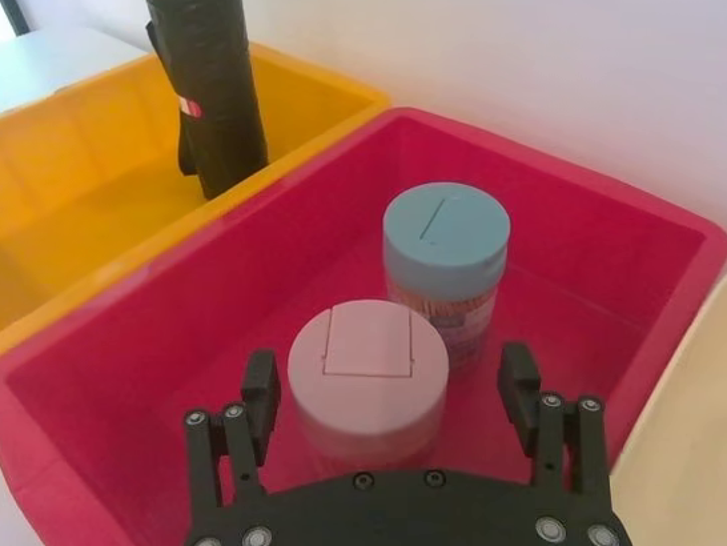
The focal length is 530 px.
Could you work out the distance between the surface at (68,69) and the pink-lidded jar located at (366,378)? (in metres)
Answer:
0.500
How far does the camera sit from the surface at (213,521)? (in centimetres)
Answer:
11.0
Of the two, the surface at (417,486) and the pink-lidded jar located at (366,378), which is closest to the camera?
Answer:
surface at (417,486)
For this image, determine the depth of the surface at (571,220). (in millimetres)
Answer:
249
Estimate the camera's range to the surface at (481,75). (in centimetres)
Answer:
29.9
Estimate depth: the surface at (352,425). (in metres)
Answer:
0.144
